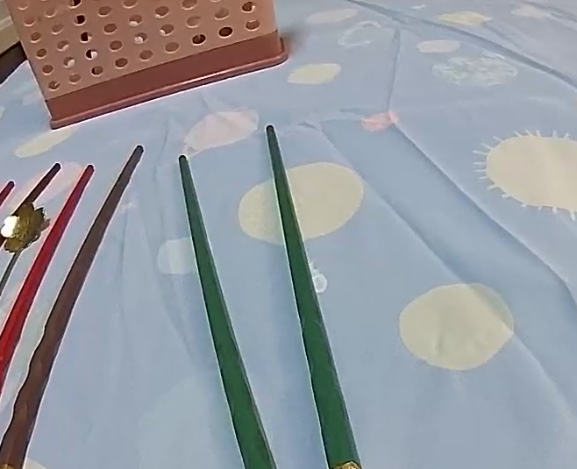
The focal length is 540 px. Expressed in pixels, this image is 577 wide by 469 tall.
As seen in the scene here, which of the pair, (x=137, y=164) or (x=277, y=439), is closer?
(x=277, y=439)

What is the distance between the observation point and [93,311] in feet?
0.657

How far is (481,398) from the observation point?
134 millimetres

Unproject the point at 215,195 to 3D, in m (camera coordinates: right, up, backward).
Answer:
(-0.033, 0.018, -0.245)

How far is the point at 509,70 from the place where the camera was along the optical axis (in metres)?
0.310

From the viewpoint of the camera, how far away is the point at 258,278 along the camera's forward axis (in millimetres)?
193

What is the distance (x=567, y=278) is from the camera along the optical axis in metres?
0.162

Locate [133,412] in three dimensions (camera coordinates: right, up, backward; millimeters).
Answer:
(-49, -52, -156)

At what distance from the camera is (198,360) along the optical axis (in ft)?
0.549

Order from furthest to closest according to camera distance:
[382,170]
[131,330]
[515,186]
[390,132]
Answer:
[390,132], [382,170], [515,186], [131,330]

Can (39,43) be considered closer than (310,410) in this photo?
No

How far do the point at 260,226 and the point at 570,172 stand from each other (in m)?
0.133

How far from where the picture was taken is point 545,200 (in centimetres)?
19.8

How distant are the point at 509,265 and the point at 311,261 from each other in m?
0.069

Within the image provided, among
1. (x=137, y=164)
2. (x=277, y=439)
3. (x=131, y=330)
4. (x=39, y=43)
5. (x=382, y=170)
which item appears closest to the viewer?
(x=277, y=439)

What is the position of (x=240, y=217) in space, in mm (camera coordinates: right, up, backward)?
(-20, 7, -226)

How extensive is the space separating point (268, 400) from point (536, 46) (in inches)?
12.71

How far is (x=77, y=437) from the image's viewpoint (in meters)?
0.153

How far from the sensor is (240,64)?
1.267 feet

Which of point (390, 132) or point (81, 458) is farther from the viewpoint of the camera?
point (390, 132)

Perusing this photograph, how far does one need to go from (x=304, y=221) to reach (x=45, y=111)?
1.093ft

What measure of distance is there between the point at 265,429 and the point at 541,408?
7.5 centimetres

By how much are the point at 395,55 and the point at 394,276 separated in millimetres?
224
